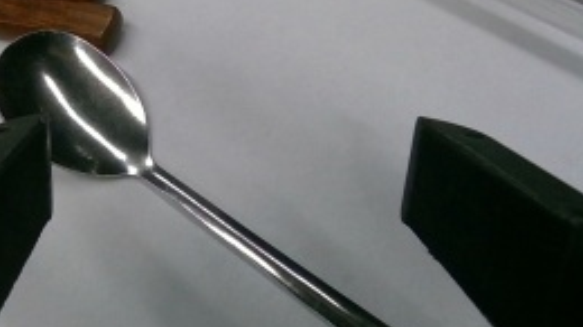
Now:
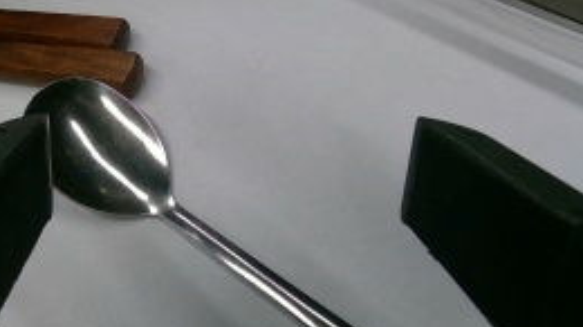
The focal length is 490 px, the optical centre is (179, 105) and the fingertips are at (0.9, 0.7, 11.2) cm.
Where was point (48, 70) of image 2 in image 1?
[20, 23]
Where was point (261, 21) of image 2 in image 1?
out of view
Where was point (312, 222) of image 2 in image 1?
[296, 184]
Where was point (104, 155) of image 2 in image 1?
[80, 113]
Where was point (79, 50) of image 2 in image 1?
[54, 2]
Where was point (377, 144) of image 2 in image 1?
[365, 104]
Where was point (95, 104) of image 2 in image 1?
[70, 59]
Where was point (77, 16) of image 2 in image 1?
out of view
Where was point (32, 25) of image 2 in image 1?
out of view
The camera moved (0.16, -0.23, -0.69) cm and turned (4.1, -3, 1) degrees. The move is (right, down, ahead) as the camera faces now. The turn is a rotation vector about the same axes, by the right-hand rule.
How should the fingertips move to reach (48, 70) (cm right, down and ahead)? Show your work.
In image 1: (20, 23)
Lens distortion: small
With the camera's turn undone = (20, 23) rotated by (-4.1, 3, -1) degrees = (48, 62)
Disparity in y = 62 - 70 = -8 px, too small to triangulate
Depth ≈ 17.0 cm
Right of the camera = (x - centre x) × depth / focal length = (48 - 179) × 17.0 / 490 = -4.5 cm
Down from the camera = (y - centre y) × depth / focal length = (70 - 105) × 17.0 / 490 = -1.2 cm
Offset = (right, down, depth) - fingertips = (-4.5, -1.2, 17.0) - (0.9, 0.7, 11.2) = (-5.4, -1.9, 5.8) cm
Between the fingers? no
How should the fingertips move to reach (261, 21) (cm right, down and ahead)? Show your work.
In image 1: out of view, so can't triangulate
Depth ≈ 18.4 cm
Right of the camera = (x - centre x) × depth / focal length = (261 - 179) × 18.4 / 490 = 3.1 cm
Down from the camera = (y - centre y) × depth / focal length = (21 - 105) × 18.4 / 490 = -3.2 cm
Offset = (right, down, depth) - fingertips = (3.1, -3.2, 18.4) - (0.9, 0.7, 11.2) = (2.2, -3.9, 7.2) cm
Between the fingers? no
